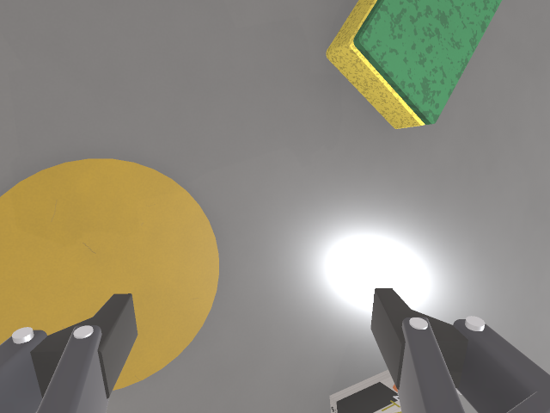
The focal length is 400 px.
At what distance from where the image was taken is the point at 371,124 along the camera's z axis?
0.223 metres

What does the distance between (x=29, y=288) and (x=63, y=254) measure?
0.055 ft

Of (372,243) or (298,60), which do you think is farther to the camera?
(372,243)

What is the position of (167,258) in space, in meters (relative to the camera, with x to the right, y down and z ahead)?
(-0.047, 0.022, 0.172)

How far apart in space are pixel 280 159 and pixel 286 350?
0.099m

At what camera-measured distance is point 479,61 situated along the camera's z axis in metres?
0.261

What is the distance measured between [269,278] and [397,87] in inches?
4.47

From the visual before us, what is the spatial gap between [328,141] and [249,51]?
0.199 feet

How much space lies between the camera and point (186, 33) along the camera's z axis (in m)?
0.173

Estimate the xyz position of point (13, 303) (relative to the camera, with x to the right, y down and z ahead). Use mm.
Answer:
(-97, 36, 147)

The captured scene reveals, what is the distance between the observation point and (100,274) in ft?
0.524

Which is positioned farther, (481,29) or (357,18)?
(481,29)

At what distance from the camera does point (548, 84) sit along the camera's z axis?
299 mm

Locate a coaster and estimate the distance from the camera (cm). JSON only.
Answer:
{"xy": [106, 251], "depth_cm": 16.0}

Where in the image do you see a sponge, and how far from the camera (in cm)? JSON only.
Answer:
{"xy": [409, 53], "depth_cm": 19.4}

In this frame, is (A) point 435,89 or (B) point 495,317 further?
(B) point 495,317

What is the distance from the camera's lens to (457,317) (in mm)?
269

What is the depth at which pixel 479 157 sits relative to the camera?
0.880ft

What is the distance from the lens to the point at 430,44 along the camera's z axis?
20.0cm
